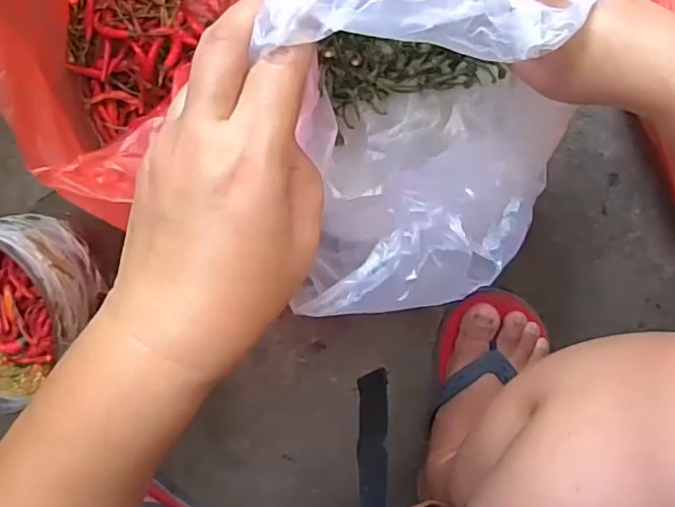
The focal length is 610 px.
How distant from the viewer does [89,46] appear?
0.463 m

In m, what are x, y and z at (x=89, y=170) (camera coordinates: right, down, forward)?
(-0.121, -0.041, 0.279)

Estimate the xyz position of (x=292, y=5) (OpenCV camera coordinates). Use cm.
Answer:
(-1.4, -8.6, 19.7)

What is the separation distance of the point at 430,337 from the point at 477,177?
0.265 m

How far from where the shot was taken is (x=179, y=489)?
2.017 ft

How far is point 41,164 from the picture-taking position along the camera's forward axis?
0.909 ft

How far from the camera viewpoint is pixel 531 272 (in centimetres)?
52.8

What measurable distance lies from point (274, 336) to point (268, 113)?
0.380m

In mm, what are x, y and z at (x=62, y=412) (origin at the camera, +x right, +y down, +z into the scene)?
(-103, 61, 207)

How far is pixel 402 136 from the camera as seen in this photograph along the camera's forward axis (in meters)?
0.394

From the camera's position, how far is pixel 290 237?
0.215 metres

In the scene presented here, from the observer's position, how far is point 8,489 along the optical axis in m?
0.203

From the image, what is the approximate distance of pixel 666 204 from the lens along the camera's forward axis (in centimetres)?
50.4

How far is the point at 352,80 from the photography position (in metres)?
0.413
